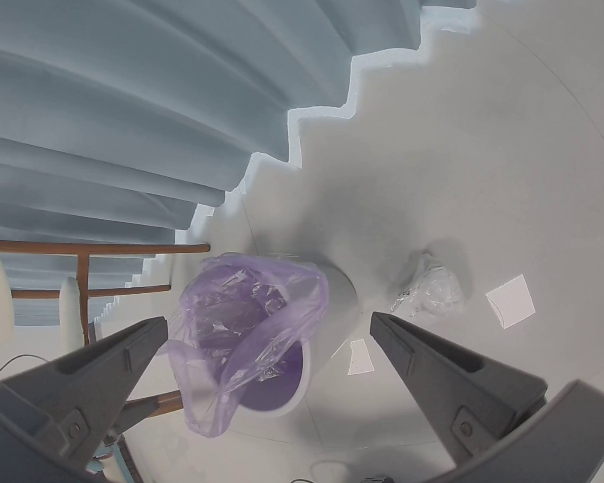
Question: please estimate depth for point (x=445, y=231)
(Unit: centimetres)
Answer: approx. 35.2 centimetres

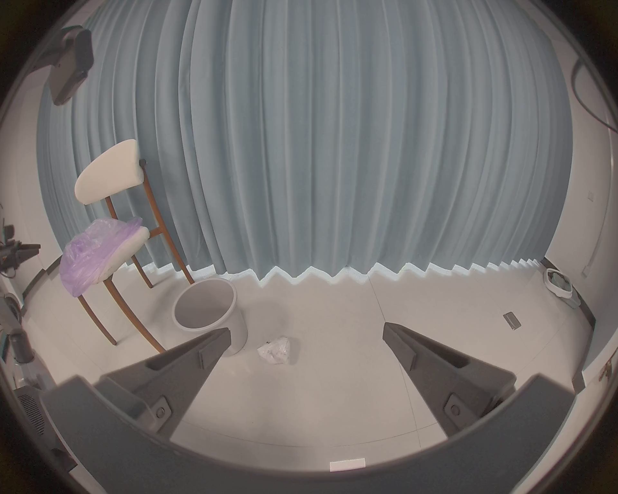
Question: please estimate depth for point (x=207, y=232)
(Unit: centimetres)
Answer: approx. 73.5 centimetres

